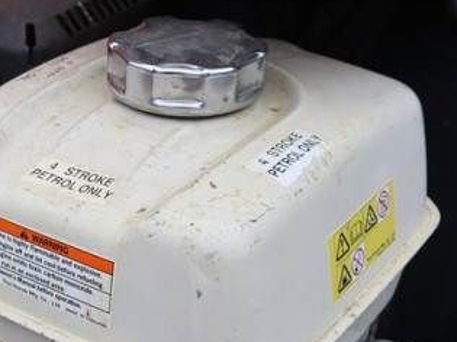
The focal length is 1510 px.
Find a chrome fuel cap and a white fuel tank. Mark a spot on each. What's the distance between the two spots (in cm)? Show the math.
Chrome fuel cap: pixel (186, 67), depth ≈ 88.4 cm
White fuel tank: pixel (177, 228), depth ≈ 82.1 cm
Offset in the image plane ≈ 10.0 cm
Depth offset = 88.4 − 82.1 = 6.3 cm
Distance = √(offset in the image plane² + depth offset²) = √(10.0² + 6.3²) = 11.8 cm
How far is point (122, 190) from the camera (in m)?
0.853
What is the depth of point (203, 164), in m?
0.861
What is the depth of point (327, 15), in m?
1.052
